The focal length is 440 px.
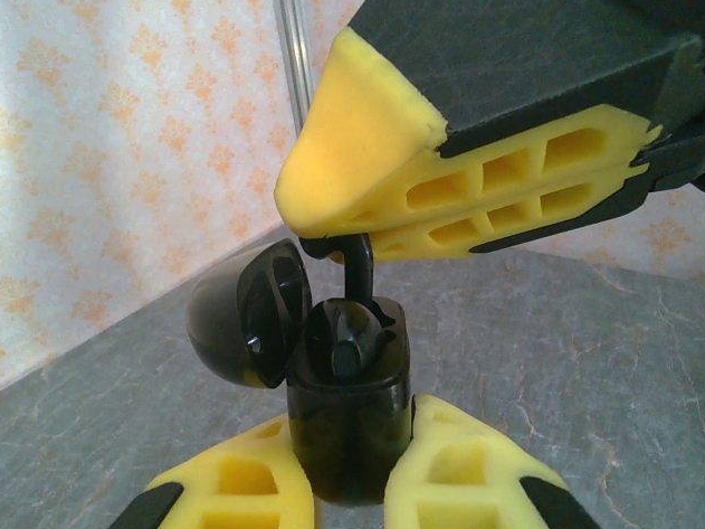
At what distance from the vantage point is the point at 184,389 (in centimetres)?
50.2

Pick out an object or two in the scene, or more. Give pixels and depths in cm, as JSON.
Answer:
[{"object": "upright black charging case", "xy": [346, 437], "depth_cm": 7.0}, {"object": "black earbud", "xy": [360, 270], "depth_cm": 9.3}]

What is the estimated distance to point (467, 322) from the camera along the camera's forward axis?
21.72 inches

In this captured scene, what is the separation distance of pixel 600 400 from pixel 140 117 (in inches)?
26.78

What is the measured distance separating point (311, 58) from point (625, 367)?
711 mm

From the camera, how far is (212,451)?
0.073 meters

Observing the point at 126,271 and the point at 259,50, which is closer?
the point at 126,271

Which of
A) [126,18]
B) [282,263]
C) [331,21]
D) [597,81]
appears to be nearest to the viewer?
[597,81]

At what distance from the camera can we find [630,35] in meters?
0.061

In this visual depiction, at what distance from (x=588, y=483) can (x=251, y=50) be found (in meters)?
0.776

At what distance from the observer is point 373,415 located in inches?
2.72

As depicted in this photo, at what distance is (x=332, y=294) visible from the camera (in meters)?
0.641

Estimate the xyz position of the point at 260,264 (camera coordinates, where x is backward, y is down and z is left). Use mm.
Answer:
(-79, 0, 17)

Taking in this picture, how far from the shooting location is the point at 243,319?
0.071 m

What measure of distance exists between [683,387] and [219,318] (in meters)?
0.510

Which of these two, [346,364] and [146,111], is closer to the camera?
[346,364]

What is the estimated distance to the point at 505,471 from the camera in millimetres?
65

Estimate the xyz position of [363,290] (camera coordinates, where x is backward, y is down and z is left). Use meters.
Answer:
(-0.094, 0.006, -0.002)
